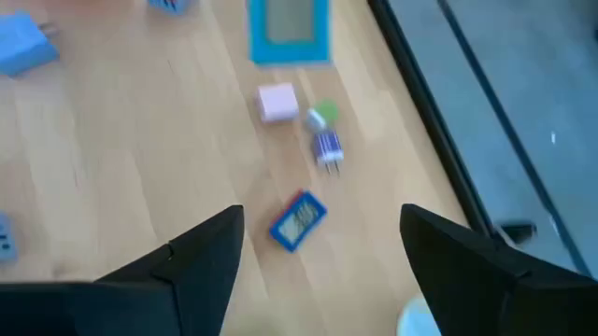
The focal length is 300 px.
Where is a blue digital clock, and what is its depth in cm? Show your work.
Location: (304, 214)
Edge pixels: (278, 242), (315, 199)
Size in pixels = √((315 - 278)² + (242 - 199)²) = 57 px
Actual size ≈ 6.3 cm
Depth = focal length × actual size / size in pixels = 300 × 6.3 / 57 = 33.2 cm
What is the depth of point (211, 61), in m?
0.387
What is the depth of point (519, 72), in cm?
178.3
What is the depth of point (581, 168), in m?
1.712
